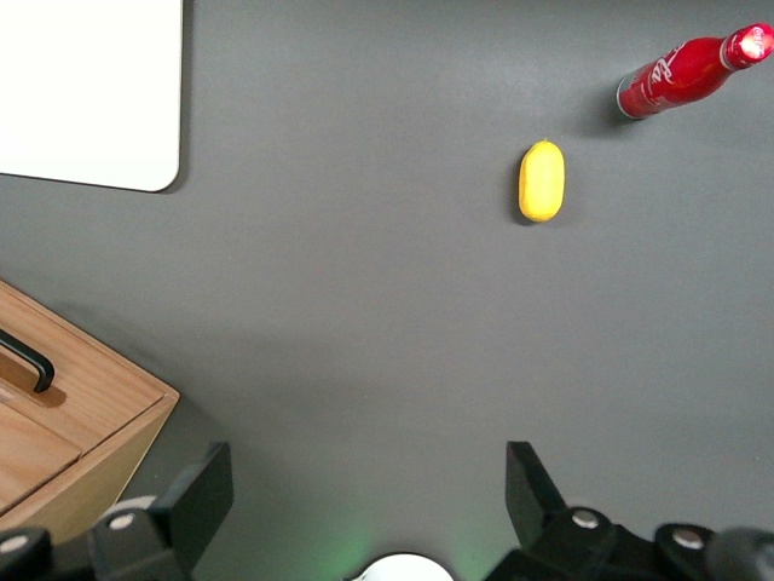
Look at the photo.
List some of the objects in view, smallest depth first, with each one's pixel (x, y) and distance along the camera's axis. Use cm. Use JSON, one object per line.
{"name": "red bottle", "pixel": [694, 69], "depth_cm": 38.9}
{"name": "wooden drawer box", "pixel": [69, 449], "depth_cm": 43.0}
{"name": "yellow lemon", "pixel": [542, 174], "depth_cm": 50.3}
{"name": "white board", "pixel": [90, 90], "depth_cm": 53.4}

